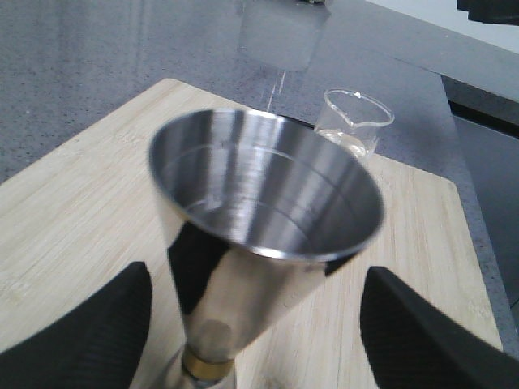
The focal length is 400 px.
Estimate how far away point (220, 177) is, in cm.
9.8
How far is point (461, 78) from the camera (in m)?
0.756
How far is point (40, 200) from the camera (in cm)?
21.2
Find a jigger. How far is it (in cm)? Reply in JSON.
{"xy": [268, 207], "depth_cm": 10.3}
